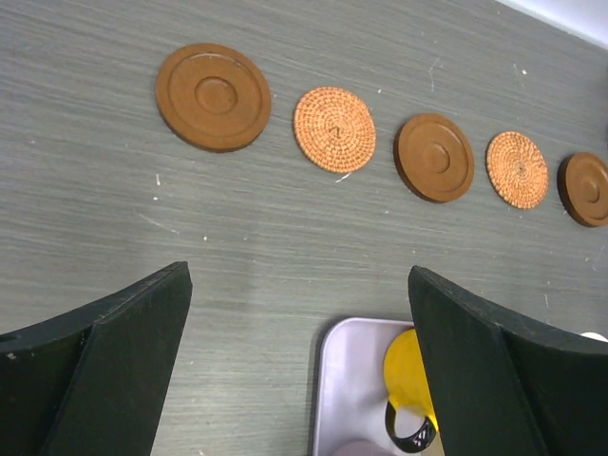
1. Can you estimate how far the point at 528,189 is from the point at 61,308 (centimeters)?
Best guess: 53.7 centimeters.
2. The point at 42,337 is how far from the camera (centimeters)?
It's 7.3 centimeters away.
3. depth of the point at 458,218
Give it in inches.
17.4 inches.
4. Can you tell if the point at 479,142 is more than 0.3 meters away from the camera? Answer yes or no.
yes
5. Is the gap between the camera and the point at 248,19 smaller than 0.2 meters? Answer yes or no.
no
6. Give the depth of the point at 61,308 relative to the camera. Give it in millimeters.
The depth is 287 millimeters.
